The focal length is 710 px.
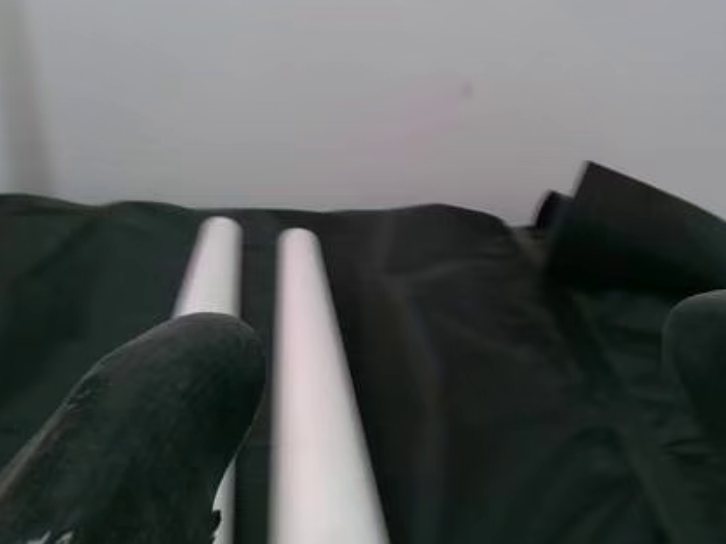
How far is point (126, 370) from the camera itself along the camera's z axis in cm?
7.9

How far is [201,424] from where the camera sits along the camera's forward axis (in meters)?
0.079

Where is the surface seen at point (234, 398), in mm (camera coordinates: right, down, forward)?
(-16, 15, 87)

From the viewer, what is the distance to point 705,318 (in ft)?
0.292

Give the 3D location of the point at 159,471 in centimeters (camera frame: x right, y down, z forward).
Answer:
(-2.0, 2.0, 7.1)

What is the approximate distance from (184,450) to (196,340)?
0.054 feet

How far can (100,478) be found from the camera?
65 mm

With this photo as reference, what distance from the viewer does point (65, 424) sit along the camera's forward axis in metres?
0.070

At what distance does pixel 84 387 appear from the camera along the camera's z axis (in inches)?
2.97

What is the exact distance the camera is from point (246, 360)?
93 mm

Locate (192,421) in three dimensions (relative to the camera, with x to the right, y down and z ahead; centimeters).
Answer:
(-1.8, 1.6, 7.7)

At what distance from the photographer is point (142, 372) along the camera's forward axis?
79 millimetres

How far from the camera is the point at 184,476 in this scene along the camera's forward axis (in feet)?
0.244
